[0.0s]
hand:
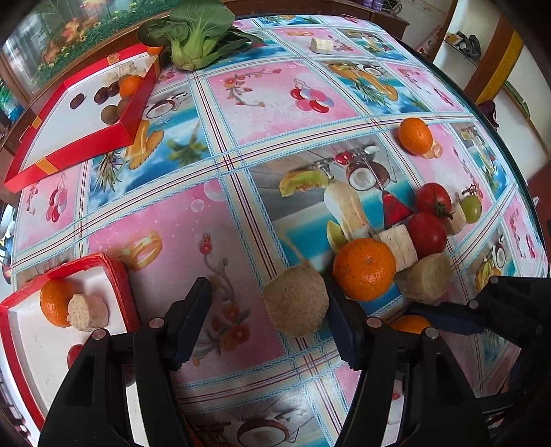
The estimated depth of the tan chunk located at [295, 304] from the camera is 9.1cm.
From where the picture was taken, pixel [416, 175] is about 15.2cm away.
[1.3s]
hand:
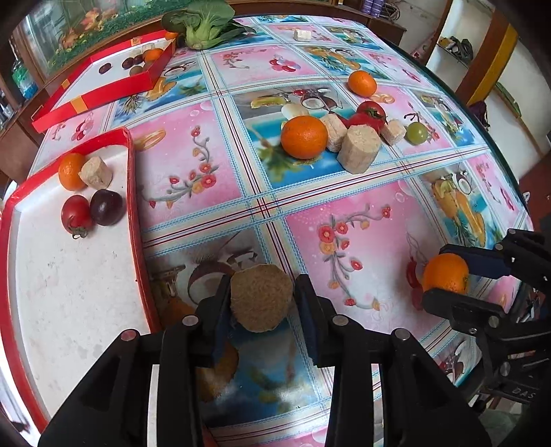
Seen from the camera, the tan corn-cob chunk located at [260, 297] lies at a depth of 9.7cm.
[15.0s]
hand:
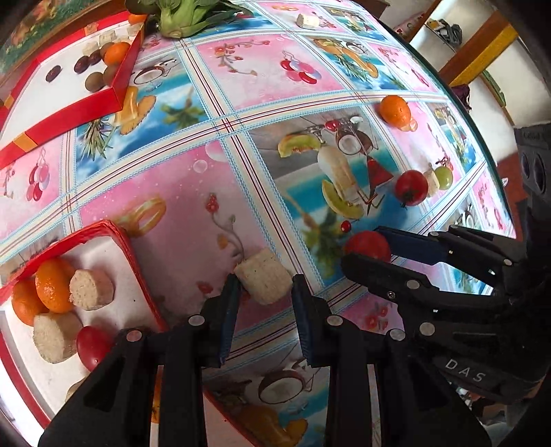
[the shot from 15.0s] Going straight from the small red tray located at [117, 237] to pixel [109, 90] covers 12.8cm.
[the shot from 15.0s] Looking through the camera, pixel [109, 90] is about 11.1cm away.
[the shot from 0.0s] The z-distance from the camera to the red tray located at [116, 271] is 10.2cm.
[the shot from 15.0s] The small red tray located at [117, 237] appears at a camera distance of 9.3cm.
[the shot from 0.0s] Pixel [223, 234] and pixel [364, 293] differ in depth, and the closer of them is pixel [364, 293].
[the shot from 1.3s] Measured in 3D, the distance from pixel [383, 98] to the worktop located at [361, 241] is 21.7cm.
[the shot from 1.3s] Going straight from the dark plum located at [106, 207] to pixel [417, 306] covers 23.8cm.
